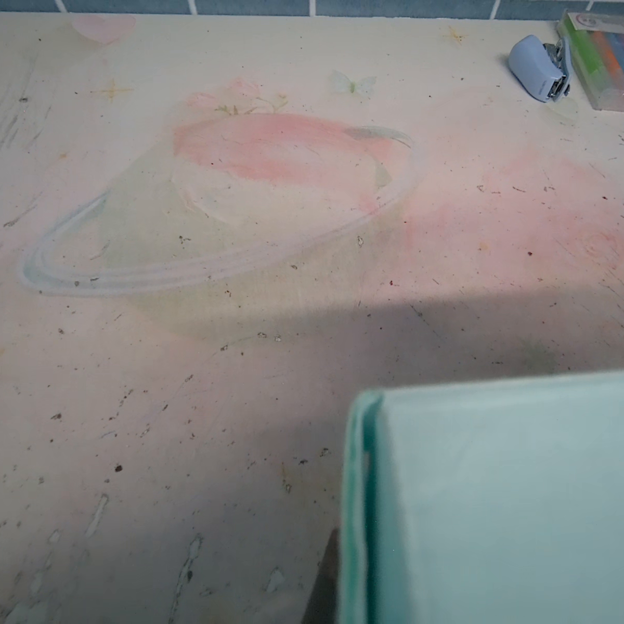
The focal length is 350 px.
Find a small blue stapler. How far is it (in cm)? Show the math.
Location: (541, 66)
Edge pixels: (509, 66), (572, 71)
Size in pixels = √((572 - 509)² + (71 - 66)²) = 63 px
Actual size ≈ 5.6 cm
Depth = focal length × actual size / size in pixels = 350 × 5.6 / 63 = 31.1 cm
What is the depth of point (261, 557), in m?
0.15
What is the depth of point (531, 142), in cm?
30.1
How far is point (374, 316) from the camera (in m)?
0.21
